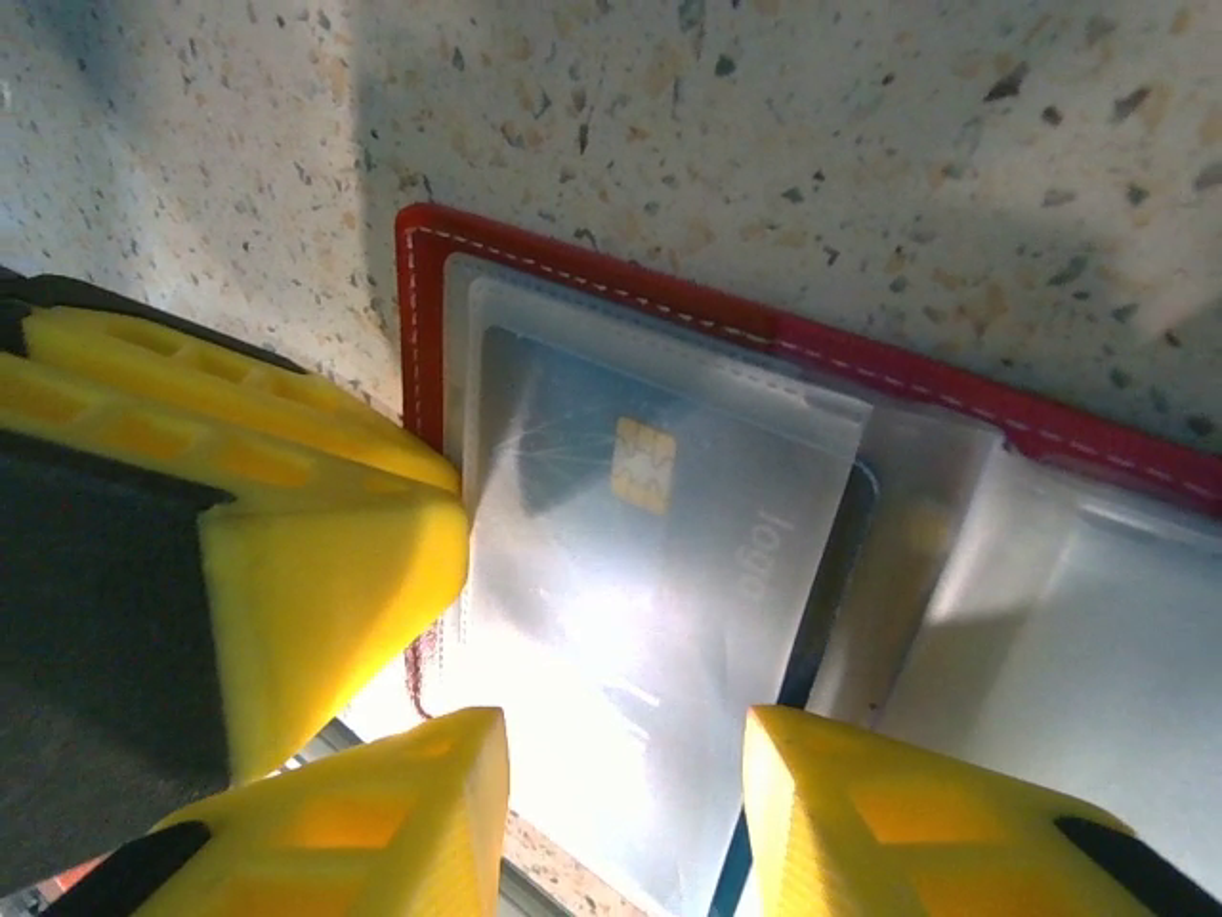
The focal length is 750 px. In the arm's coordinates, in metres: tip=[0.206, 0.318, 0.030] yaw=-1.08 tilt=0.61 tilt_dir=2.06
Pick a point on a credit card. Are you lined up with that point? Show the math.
Credit card: at (631, 554)
Going straight down, the gripper lands at: (675, 687)
Gap right in the image: about -0.008 m
Gap up in the image: about 0.019 m
Image right, in the arm's axes = (cos(yaw), sin(yaw)) = (cos(-1.08), sin(-1.08)) = (0.471, -0.882)
Image up, in the arm's axes = (-sin(yaw), cos(yaw)) = (0.882, 0.471)
Move = gap right * image right + gap up * image up = -0.008 * (0.471, -0.882) + 0.019 * (0.882, 0.471) = (0.013, 0.016) m
Goal = tip + move = (0.206, 0.318) + (0.013, 0.016) = (0.219, 0.334) m
Distance to move = sqrt(0.013^2 + 0.016^2) = 0.021 m
Lined up (within 0.02 m)? 0.021 >= 0.02, so no
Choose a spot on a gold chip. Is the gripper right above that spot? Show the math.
Gold chip: at (644, 461)
Going straight down, the gripper lands at: (675, 687)
Gap right in the image: about -0.006 m
Gap up in the image: about 0.033 m
Image right, in the arm's axes = (cos(yaw), sin(yaw)) = (cos(-1.08), sin(-1.08)) = (0.471, -0.882)
Image up, in the arm's axes = (-sin(yaw), cos(yaw)) = (0.882, 0.471)
Move = gap right * image right + gap up * image up = -0.006 * (0.471, -0.882) + 0.033 * (0.882, 0.471) = (0.026, 0.021) m
Goal = tip + move = (0.206, 0.318) + (0.026, 0.021) = (0.232, 0.339) m
Distance to move = sqrt(0.026^2 + 0.021^2) = 0.033 m
Lined up (within 0.02 m)? 0.033 >= 0.02, so no
